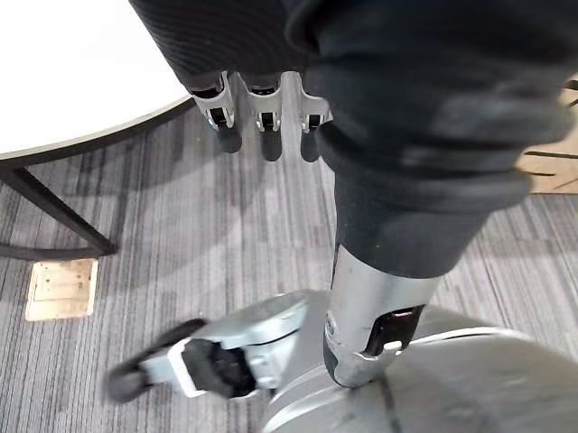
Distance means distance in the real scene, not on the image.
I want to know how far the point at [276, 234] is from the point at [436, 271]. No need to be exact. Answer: 588 mm.
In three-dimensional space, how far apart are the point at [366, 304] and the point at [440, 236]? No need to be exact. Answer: 31 mm.
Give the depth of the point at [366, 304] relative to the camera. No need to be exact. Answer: 84 mm.
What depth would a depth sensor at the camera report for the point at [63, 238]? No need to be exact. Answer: 553 mm.
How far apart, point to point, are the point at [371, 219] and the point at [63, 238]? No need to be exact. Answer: 691 mm.
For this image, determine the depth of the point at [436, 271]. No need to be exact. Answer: 73 mm.
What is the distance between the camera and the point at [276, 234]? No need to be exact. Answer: 655 mm.
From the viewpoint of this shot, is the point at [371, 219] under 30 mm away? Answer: No.
